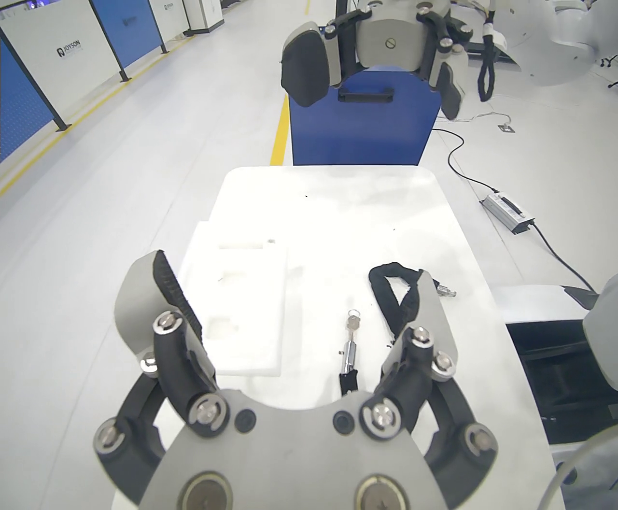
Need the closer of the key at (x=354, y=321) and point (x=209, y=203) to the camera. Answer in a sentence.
The key at (x=354, y=321) is in front.
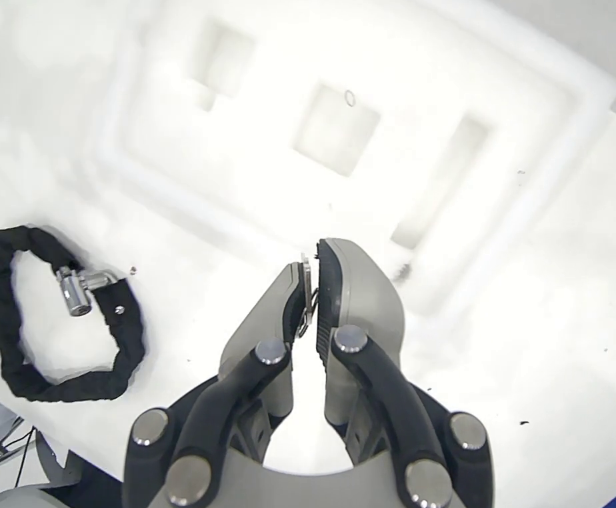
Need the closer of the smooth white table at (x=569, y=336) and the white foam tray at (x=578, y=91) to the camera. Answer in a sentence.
The white foam tray is in front.
